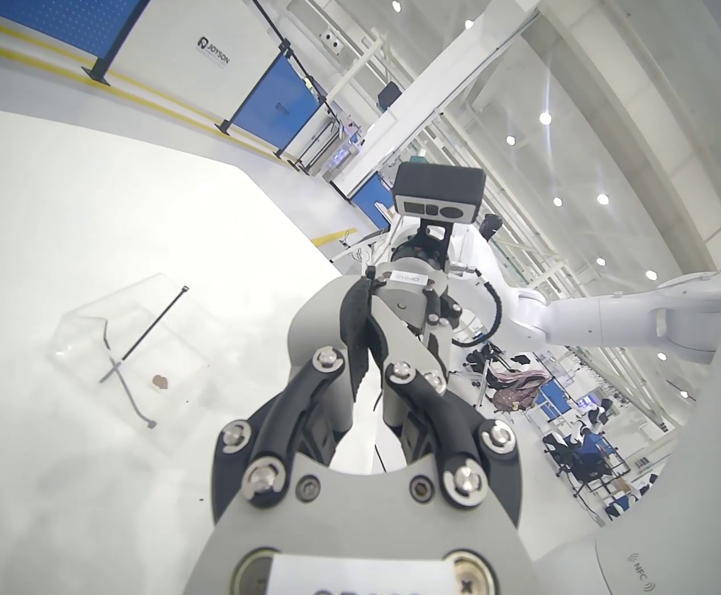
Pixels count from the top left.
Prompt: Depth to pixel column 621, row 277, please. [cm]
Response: 479.1

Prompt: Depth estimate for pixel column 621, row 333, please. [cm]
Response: 39.0

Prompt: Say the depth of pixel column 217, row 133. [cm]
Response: 296.1

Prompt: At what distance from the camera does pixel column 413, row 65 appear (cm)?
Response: 436.0

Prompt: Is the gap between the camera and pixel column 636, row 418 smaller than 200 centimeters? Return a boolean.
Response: false

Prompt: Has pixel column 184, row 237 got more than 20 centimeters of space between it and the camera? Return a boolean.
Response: true

